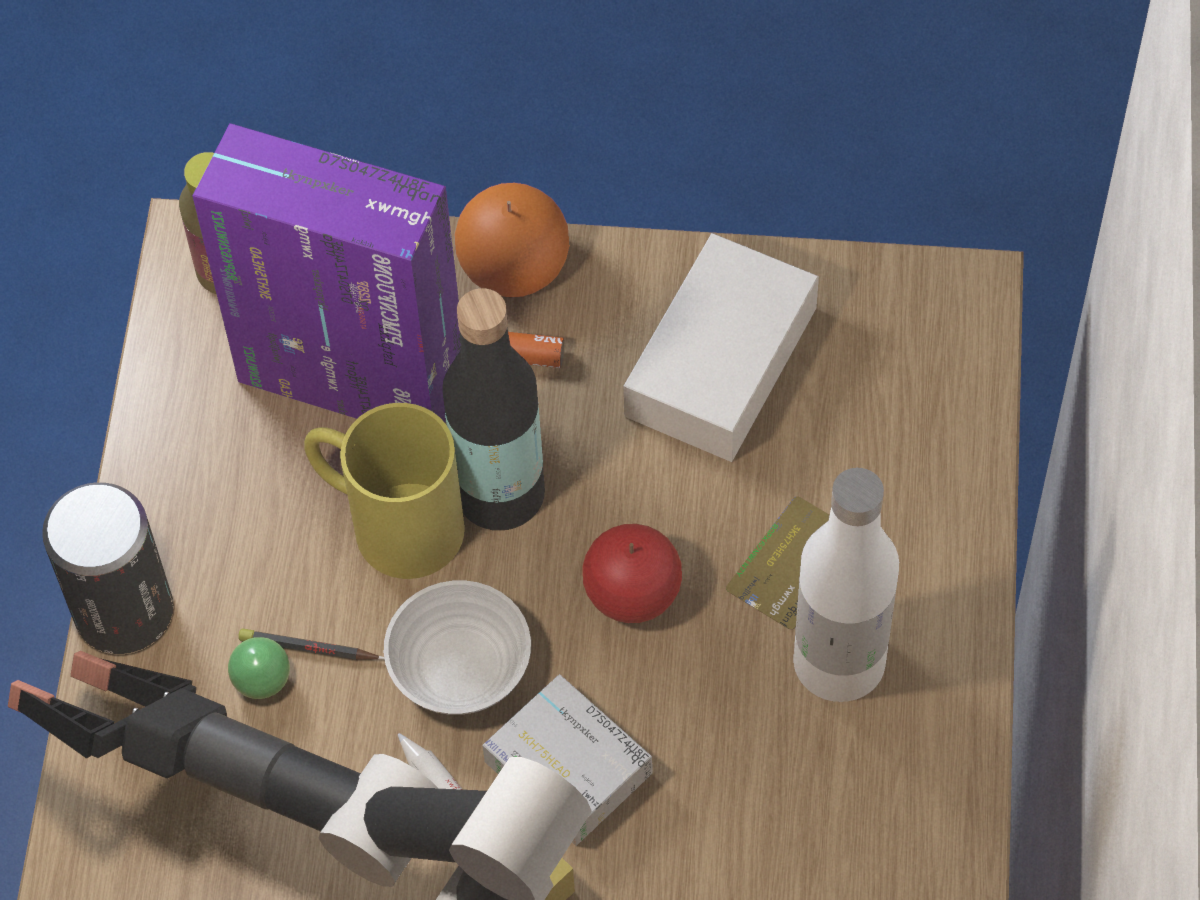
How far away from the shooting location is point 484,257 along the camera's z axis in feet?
6.81

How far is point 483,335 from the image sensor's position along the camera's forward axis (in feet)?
6.07

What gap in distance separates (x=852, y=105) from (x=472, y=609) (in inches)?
44.18

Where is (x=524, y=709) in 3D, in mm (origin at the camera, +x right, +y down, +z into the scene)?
(-48, 165, 1944)

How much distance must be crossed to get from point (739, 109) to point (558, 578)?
1.05 meters

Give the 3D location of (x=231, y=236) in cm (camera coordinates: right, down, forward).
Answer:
(-23.3, -13.5, 192.8)

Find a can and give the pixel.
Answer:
[108, 567]

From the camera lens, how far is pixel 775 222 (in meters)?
2.91

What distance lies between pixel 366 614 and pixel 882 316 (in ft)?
1.37

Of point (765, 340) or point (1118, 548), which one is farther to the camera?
point (765, 340)

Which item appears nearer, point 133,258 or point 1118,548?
point 1118,548

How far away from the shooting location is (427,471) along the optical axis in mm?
2034

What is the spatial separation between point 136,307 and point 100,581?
11.47 inches

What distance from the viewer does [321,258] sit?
1.91 metres

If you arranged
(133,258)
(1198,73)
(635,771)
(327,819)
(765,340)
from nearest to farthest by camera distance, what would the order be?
(1198,73), (327,819), (635,771), (765,340), (133,258)

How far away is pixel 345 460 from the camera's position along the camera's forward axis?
194.5cm

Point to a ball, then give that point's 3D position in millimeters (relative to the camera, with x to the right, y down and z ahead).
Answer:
[258, 668], at (-218, 140, 1951)

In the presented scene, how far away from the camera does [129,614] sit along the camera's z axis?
195.1cm

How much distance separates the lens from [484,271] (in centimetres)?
208.3
